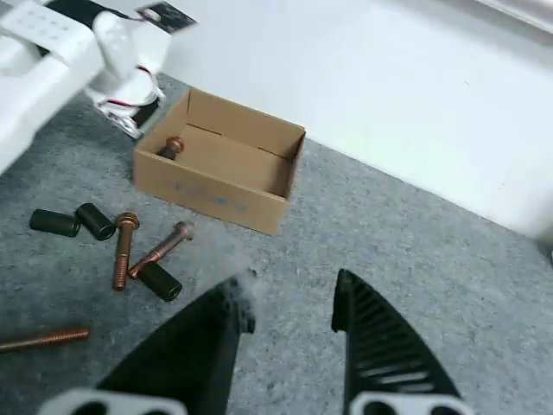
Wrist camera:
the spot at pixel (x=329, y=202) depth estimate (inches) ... 18.7
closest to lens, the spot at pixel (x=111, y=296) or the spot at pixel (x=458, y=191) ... spot at pixel (x=111, y=296)
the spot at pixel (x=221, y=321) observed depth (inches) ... 4.1
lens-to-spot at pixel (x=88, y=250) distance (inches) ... 13.0
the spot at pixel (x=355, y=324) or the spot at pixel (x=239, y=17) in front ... spot at pixel (x=355, y=324)
